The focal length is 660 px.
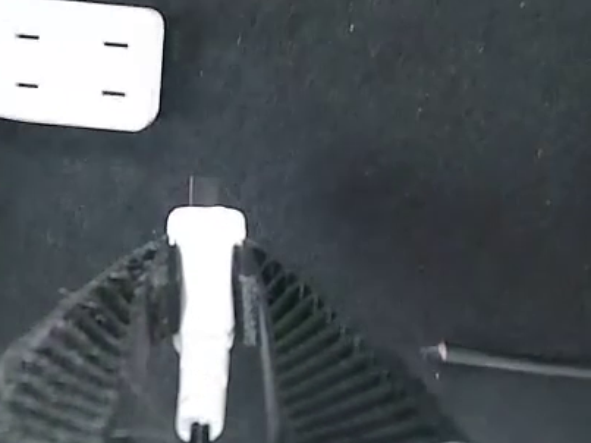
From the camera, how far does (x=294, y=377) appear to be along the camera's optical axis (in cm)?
9.7

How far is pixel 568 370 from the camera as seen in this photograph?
212mm

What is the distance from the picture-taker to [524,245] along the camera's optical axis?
7.85 inches

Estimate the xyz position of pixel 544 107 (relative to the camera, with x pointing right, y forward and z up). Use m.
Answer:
(0.068, 0.188, 0.032)

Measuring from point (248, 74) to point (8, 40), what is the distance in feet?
0.202

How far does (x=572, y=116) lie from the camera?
190mm

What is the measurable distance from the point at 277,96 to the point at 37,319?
96 mm

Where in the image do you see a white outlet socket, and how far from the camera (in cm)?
(57,63), 15.4 cm

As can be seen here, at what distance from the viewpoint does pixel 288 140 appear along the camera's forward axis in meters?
0.184

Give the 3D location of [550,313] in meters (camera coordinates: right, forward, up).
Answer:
(0.075, 0.206, -0.027)

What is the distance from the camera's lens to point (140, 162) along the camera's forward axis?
18.2cm

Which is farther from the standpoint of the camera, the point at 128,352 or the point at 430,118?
the point at 430,118

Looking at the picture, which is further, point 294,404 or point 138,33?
point 138,33

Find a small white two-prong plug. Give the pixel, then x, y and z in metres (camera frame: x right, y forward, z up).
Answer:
[204,305], at (-0.017, 0.127, -0.016)

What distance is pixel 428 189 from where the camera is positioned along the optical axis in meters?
0.192

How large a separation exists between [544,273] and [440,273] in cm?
3.0

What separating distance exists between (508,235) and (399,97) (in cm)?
5.2

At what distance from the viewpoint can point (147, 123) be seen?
16.2 centimetres
